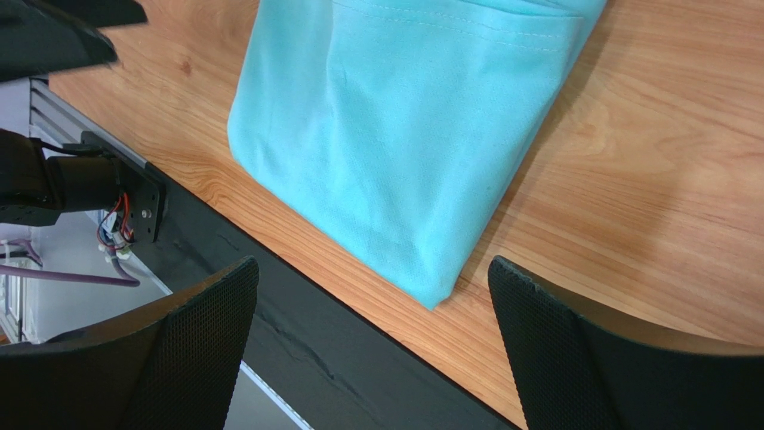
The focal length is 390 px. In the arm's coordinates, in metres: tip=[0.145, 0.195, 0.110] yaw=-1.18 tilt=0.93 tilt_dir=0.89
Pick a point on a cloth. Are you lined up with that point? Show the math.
Cloth: at (396, 93)
Going straight down, the gripper lands at: (461, 229)
Offset right in the picture ≈ -0.044 m
Offset up in the picture ≈ 0.083 m
Picture right, in the arm's axes = (cos(yaw), sin(yaw)) = (cos(-1.18), sin(-1.18)) = (0.381, -0.925)
Picture up, in the arm's axes = (-sin(yaw), cos(yaw)) = (0.925, 0.381)
Move = offset right × picture right + offset up × picture up = -0.044 × (0.381, -0.925) + 0.083 × (0.925, 0.381) = (0.060, 0.072) m
New position = tip + move = (0.145, 0.195) + (0.060, 0.072) = (0.205, 0.267) m
Length of the move = √(0.060² + 0.072²) = 0.094 m
Lined up (within 0.02 m)? 0.094 ≥ 0.02, so no
